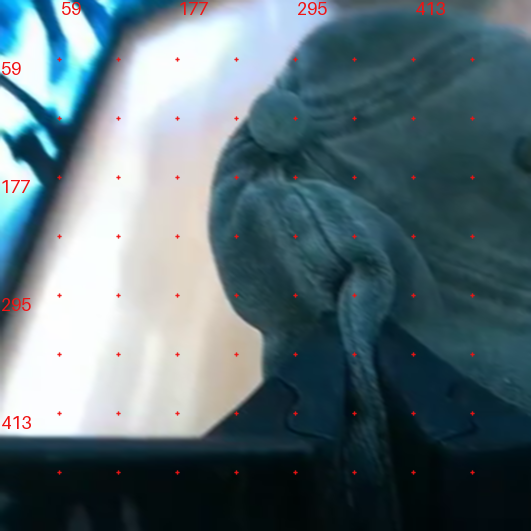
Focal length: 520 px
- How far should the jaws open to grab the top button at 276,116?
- 0.6 inches.
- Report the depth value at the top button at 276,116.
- 5.0 inches.
